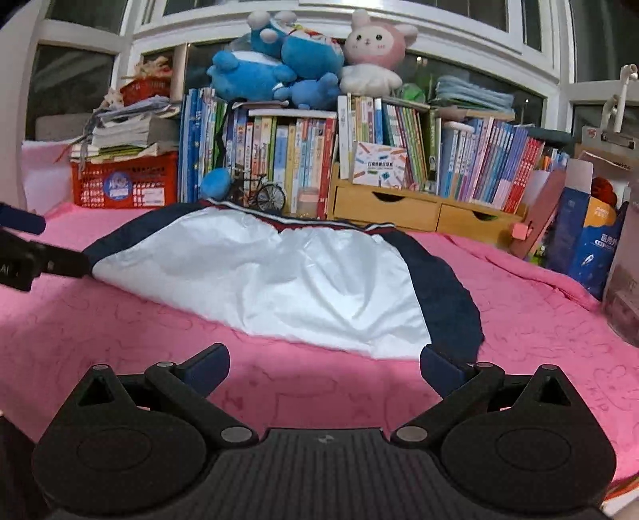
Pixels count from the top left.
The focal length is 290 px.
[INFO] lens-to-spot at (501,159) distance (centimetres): 59.3
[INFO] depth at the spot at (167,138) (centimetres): 55.1
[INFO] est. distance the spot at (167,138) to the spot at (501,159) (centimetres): 77.3
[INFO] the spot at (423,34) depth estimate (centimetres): 58.9
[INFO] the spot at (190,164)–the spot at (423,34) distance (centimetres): 70.1
